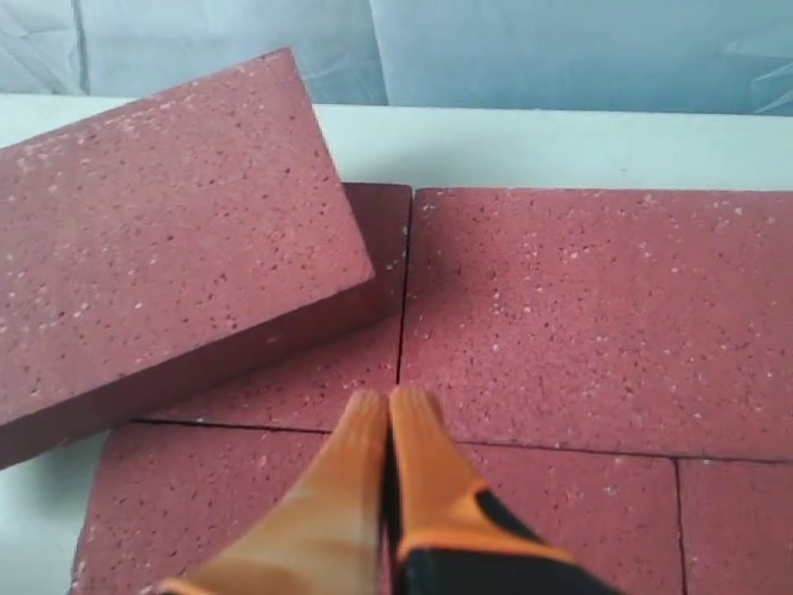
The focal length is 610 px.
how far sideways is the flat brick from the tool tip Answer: That's 0.035 metres left.
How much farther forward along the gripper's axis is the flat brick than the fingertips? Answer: 0.135 metres forward.
